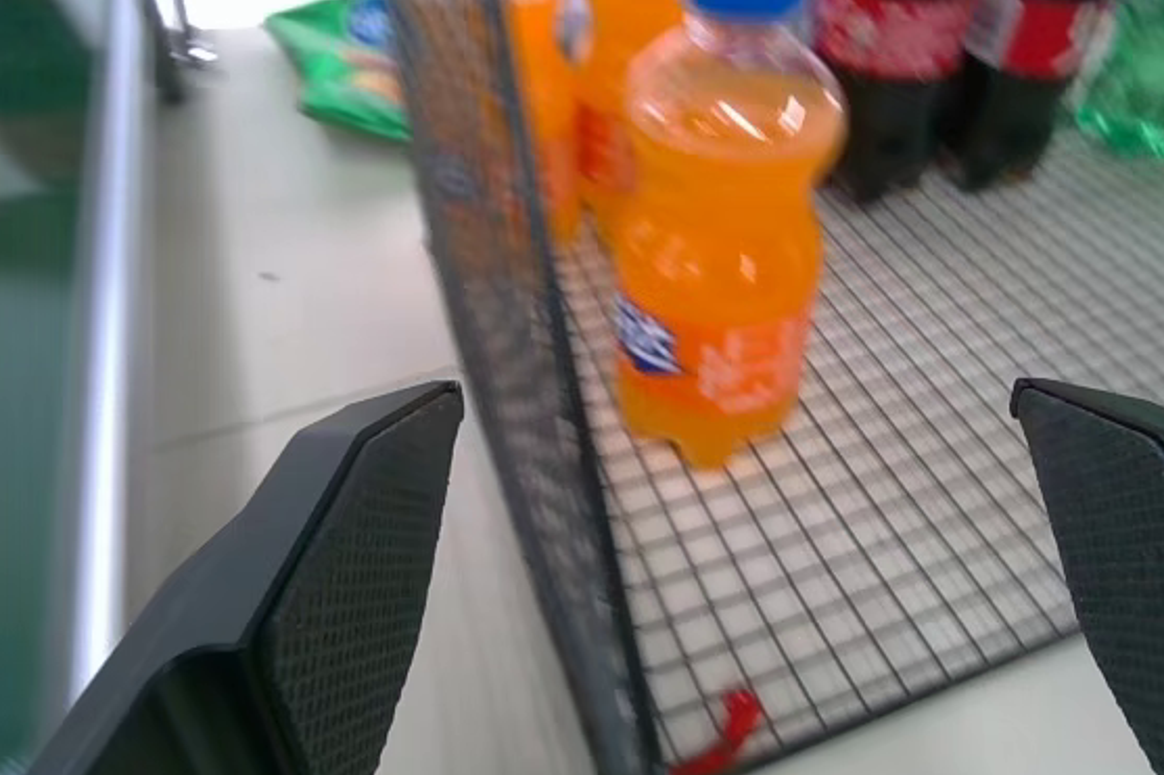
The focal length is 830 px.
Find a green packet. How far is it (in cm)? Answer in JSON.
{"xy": [337, 40], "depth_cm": 43.5}
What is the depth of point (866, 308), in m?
0.342
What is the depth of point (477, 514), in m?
0.258
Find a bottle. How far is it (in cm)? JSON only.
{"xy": [736, 118], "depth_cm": 20.3}
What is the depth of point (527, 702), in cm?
21.3
